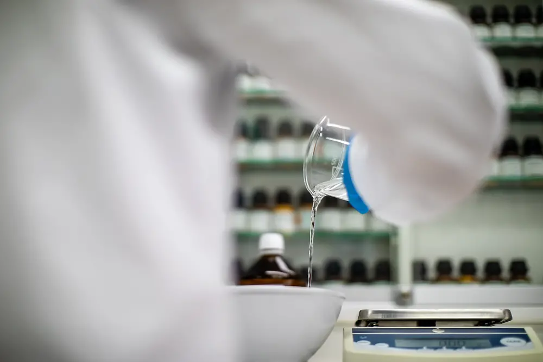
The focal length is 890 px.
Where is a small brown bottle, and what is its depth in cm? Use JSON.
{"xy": [272, 264], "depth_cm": 101.0}
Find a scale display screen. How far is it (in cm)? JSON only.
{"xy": [444, 343], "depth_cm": 87.1}
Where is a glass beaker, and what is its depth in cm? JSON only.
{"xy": [330, 164], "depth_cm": 88.4}
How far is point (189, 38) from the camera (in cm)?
58.7
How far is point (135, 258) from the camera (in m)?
0.569
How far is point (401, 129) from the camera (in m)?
0.579
